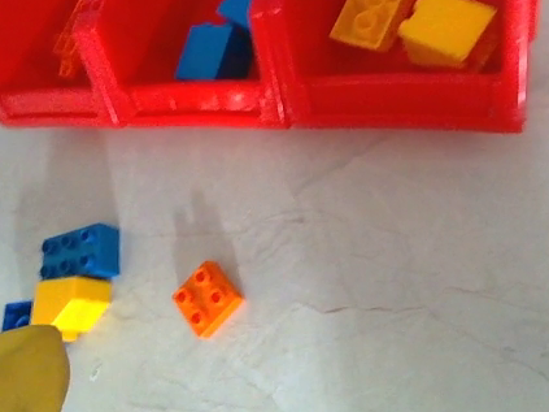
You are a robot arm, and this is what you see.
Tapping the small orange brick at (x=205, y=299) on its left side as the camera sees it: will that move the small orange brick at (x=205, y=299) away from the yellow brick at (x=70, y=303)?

yes

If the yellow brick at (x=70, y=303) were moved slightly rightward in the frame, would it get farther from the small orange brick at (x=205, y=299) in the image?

no

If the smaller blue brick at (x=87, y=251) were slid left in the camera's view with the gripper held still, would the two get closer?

no

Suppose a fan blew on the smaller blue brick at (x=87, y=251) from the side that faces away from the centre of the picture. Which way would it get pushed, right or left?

right

